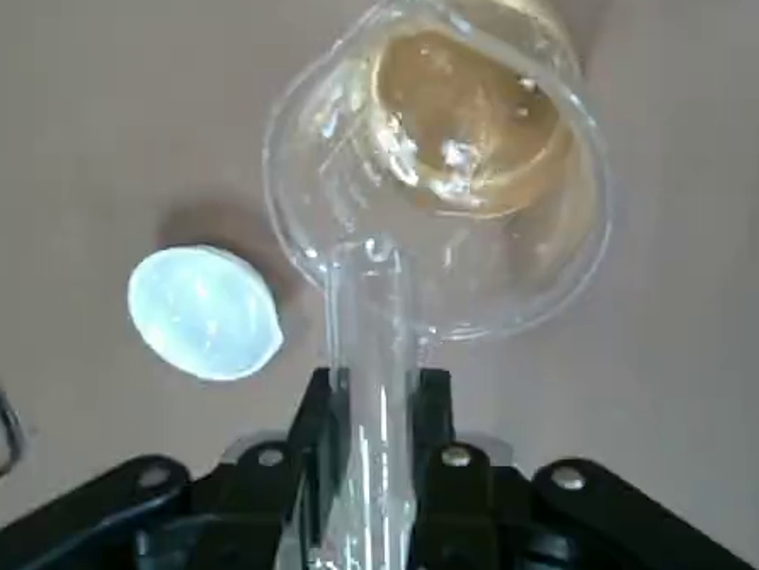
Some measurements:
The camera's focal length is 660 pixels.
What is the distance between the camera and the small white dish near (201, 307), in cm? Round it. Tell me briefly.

The range from the camera to the small white dish near (201, 307) is 28 cm.

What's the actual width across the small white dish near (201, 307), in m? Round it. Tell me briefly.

The small white dish near (201, 307) is approximately 0.07 m in width.

